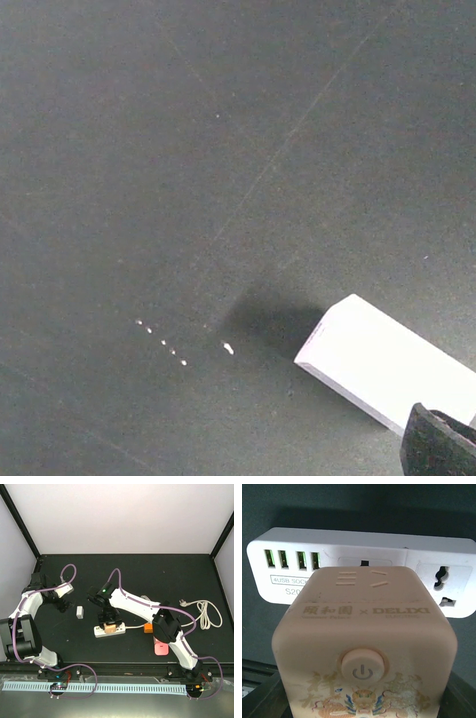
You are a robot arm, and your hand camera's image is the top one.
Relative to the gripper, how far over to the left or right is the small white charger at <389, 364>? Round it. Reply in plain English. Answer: 6 centimetres to the right.
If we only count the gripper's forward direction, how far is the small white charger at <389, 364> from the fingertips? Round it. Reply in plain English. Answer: Around 5 centimetres forward.
